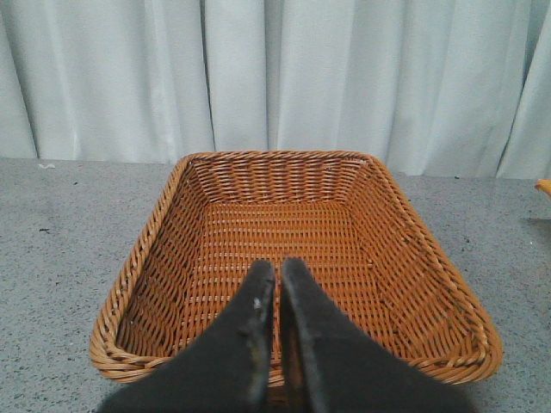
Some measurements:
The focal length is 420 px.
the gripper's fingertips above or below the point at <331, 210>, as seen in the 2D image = below
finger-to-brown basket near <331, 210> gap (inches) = 15.4
